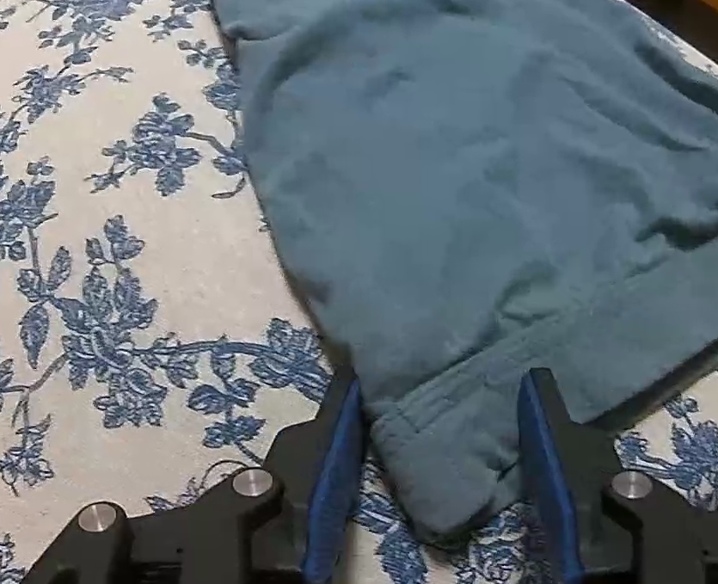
Q: From the floral bed @ column 25, row 281, how far is the point at column 140, row 360? A rough figure will do.
A: 5 centimeters
Q: How far off is the floral bed @ column 25, row 281 from whoever took this picture? A rough figure will do.
A: 14 centimeters
Q: Estimate the camera's range to the point at column 90, row 229. A rough figure will do.
A: 16 centimeters
Q: Looking at this photo, what's the depth of the point at column 296, row 501? A rough figure will do.
A: 8 centimeters
Q: Of the two, the point at column 216, row 361 and the point at column 210, row 173, which is closest to the camera?
A: the point at column 216, row 361
Q: How far is the point at column 216, row 361 from the point at column 296, row 501? A rough figure will do.
A: 7 centimeters
